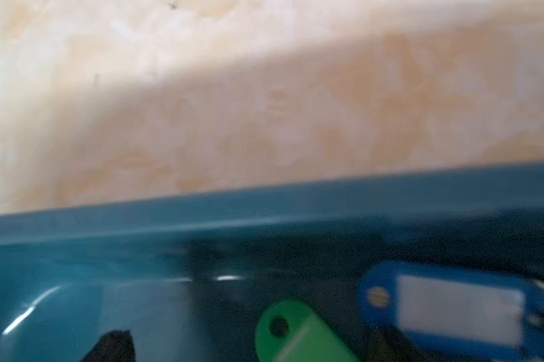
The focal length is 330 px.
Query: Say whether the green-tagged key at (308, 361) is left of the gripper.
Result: nope
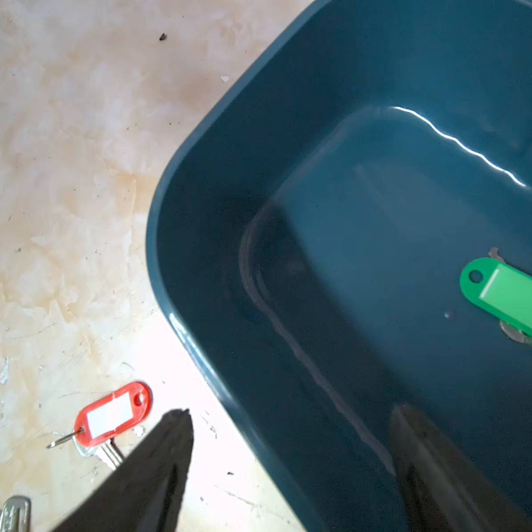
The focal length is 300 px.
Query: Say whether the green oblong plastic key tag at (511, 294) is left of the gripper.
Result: nope
